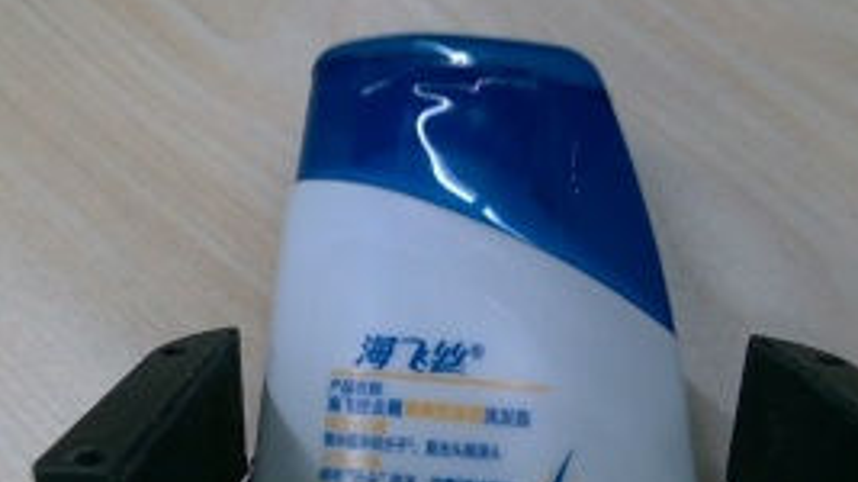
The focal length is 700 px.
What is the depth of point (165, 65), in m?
0.13
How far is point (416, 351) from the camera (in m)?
0.08
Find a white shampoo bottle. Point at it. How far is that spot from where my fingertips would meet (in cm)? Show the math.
Where the fingertips would meet: at (474, 374), depth ≈ 11.2 cm
White shampoo bottle: at (470, 467), depth ≈ 7.8 cm
Ahead = object depth − fingertip depth = 7.8 − 11.2 = -3.4 cm
Right of the fingertips ≈ -0.3 cm
Down from the fingertips ≈ 0.8 cm
Straight-line distance = √(ahead² + right² + down²) = √((-3.4)² + (-0.3)² + 0.8²) = 3.5 cm
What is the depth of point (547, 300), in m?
0.08
